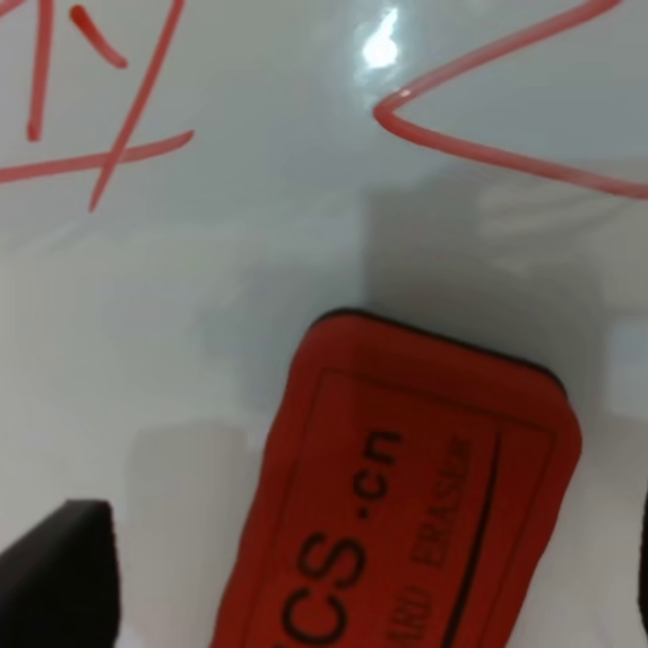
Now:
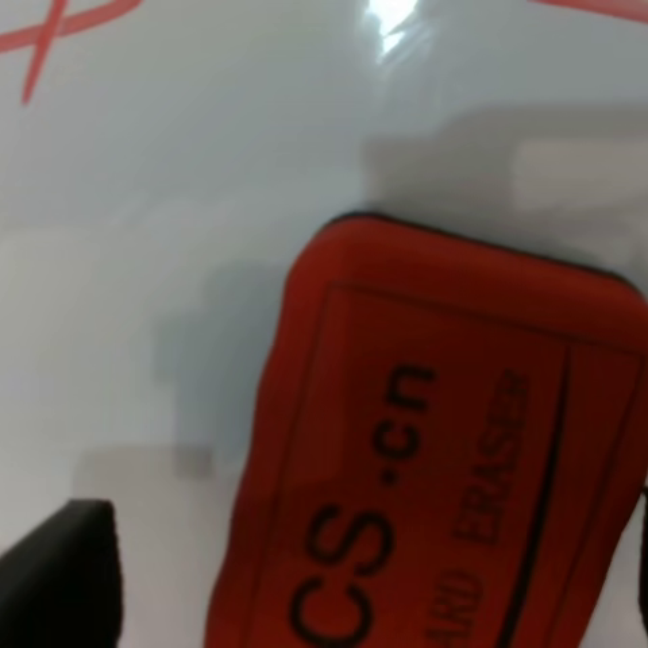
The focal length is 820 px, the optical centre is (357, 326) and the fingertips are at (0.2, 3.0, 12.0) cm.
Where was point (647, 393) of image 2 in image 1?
[555, 458]
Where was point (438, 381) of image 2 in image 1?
[403, 443]
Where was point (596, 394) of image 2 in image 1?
[517, 457]
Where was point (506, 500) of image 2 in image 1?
[452, 534]
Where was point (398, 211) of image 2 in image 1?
[377, 305]
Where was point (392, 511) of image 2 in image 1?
[364, 539]
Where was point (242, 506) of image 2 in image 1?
[249, 531]
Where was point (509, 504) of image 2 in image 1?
[454, 537]
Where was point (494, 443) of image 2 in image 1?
[444, 491]
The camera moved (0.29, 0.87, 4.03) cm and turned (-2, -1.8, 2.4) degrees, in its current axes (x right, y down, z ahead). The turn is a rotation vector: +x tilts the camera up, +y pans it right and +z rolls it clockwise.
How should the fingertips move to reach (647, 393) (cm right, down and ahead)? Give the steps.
Match in image 1: (555, 458)
Lens distortion: small
Without the rotation = (555, 458) rotated by (2, 1.8, -2.4) degrees = (586, 421)
Disparity in x = 586 − 647 = -61 px
Pixels from centre = 586 − 357 = 229 px
Depth = (focal length × move right − pixels from centre × move ahead) / disparity = (820 × 0.29 − 229 × 4.03) / (-61) = (237.8 − 922.87) / (-61) = -685.07 / (-61) = 11.2 cm
Right of the camera = (x − centre x) × depth / focal length = (647 − 357) × 11.2 / 820 = 4.0 cm
Down from the camera = (y − centre y) × depth / focal length = (393 − 326) × 11.2 / 820 = 0.9 cm
From the fingertips = (right, down, depth) − fingertips = (4.0, 0.9, 11.2) − (0.2, 3.0, 12.0) = (3.8, -2.1, -0.8) cm
Between the fingers? no
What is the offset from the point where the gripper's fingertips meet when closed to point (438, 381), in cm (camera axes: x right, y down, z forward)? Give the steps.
Match in image 1: (403, 443)
Lens distortion: small
Without the rotation = (403, 443) rotated by (2, 1.8, -2.4) degrees = (433, 412)
Disparity in y = 412 − 381 = 31 px
Pixels from centre = 412 − 326 = 86 px
Depth = (focal length × move down − pixels from centre × move ahead) / disparity = (820 × 0.87 − 86 × 4.03) / 31 = (713.4 − 346.58) / 31 = 366.82 / 31 = 11.8 cm
Right of the camera = (x − centre x) × depth / focal length = (438 − 357) × 11.8 / 820 = 1.2 cm
Down from the camera = (y − centre y) × depth / focal length = (381 − 326) × 11.8 / 820 = 0.8 cm
From the fingertips = (right, down, depth) − fingertips = (1.2, 0.8, 11.8) − (0.2, 3.0, 12.0) = (1.0, -2.2, -0.2) cm
Between the fingers? no
